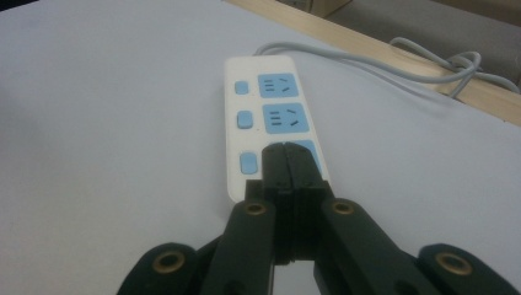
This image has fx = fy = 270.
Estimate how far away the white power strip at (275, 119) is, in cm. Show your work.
True size ≈ 7.0 cm
Edges: (227, 131), (308, 112)
Size in pixels = √((308 - 227)² + (131 - 112)²) = 83 px
Depth = focal length × true size / size in pixels = 270 × 7.0 / 83 = 22.8 cm
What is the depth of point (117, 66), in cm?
30.7
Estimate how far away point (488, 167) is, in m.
0.23
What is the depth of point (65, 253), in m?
0.18
